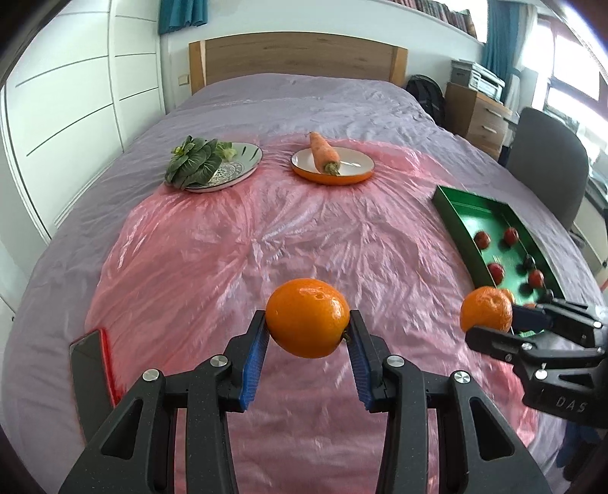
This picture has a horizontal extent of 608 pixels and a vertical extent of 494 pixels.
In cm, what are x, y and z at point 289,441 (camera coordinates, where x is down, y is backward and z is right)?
(14.6, -14.2, -1.3)

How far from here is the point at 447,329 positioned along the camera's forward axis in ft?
0.68

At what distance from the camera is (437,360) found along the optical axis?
0.18 meters

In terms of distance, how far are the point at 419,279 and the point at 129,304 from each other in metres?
0.34

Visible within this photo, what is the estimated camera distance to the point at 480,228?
342 mm

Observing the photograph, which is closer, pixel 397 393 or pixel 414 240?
pixel 397 393

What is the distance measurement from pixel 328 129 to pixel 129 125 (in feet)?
3.89

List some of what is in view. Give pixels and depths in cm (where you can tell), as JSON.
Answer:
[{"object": "orange-rimmed plate", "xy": [353, 175], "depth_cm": 39.3}, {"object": "tray", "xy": [448, 212], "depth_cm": 33.0}, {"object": "chair", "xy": [547, 164]}, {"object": "pink plastic sheet", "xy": [266, 247], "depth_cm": 28.3}, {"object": "carrot", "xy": [323, 151], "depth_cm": 40.7}]

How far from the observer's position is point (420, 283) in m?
0.25

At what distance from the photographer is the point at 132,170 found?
438mm

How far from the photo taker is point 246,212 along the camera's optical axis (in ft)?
1.05

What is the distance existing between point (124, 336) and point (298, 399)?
0.638ft

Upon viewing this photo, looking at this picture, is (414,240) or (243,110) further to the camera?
(243,110)

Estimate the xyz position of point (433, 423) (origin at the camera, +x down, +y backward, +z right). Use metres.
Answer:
(0.145, -0.141, 0.111)

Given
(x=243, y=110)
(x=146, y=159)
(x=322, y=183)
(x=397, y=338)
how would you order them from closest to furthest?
(x=397, y=338) → (x=322, y=183) → (x=146, y=159) → (x=243, y=110)

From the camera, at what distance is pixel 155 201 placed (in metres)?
0.32

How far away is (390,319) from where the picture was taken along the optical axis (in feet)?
0.73

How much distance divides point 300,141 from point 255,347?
1.722 feet
